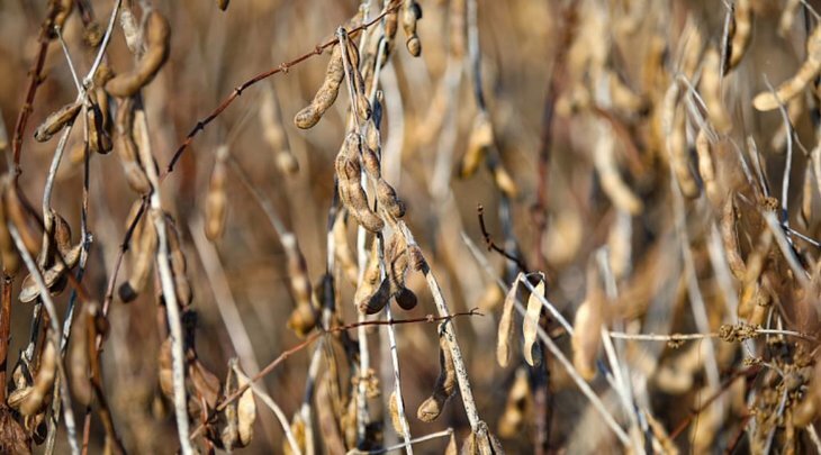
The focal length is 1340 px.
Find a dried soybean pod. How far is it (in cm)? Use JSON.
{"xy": [680, 152], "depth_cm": 62.1}
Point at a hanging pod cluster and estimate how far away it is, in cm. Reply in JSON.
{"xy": [441, 383], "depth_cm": 52.8}
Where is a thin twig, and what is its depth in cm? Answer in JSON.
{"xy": [316, 337], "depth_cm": 56.7}
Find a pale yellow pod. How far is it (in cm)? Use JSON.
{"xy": [217, 198], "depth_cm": 64.8}
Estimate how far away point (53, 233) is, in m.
0.542
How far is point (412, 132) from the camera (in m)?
0.776
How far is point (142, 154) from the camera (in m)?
0.571
